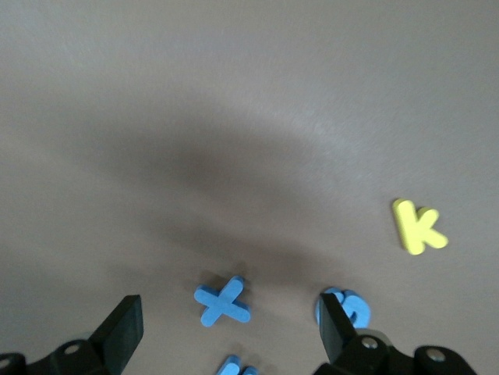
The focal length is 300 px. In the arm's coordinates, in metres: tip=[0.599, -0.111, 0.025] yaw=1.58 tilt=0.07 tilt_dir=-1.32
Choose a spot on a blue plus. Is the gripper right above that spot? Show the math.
Blue plus: at (221, 302)
Spot straight below the gripper: (235, 282)
Gap right in the picture ≈ -0.009 m
Gap up in the picture ≈ -0.013 m
Picture right, in the arm's axes = (cos(yaw), sin(yaw)) = (cos(1.58), sin(1.58)) = (-0.009, 1.000)
Picture up, in the arm's axes = (-sin(yaw), cos(yaw)) = (-1.000, -0.009)
Move = gap right * picture right + gap up * picture up = -0.009 * (-0.009, 1.000) + (-0.013) * (-1.000, -0.009) = (0.013, -0.009) m
Goal = tip + move = (0.599, -0.111) + (0.013, -0.009) = (0.612, -0.120) m
Distance to move = sqrt(0.013^2 + (-0.009)^2) = 0.016 m
Lined up (within 0.02 m)? 0.016 < 0.02, so yes
